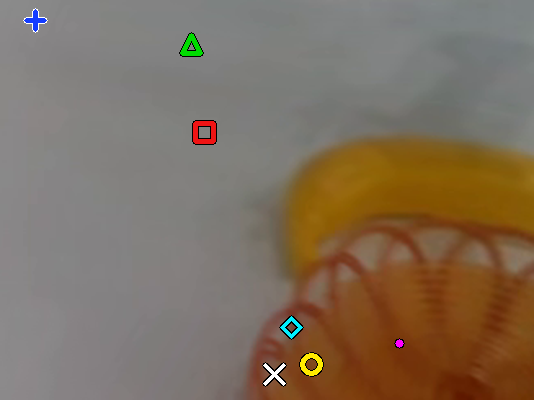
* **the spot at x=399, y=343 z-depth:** 36.2 cm
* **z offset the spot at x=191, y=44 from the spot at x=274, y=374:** 30.0 cm
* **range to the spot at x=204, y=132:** 52.2 cm
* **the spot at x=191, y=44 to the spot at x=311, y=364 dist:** 33.0 cm
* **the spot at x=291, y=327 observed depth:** 32.9 cm
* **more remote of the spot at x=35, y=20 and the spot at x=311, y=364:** the spot at x=35, y=20
